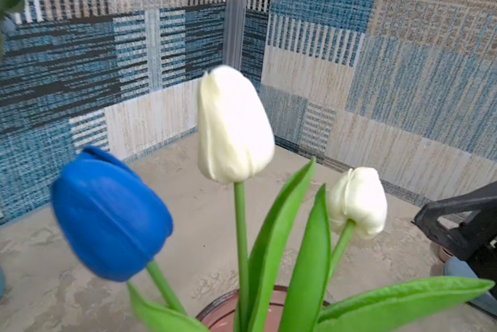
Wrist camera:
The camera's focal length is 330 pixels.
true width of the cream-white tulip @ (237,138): 29 mm
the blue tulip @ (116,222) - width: 41 mm
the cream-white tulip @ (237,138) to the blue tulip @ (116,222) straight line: 53 mm
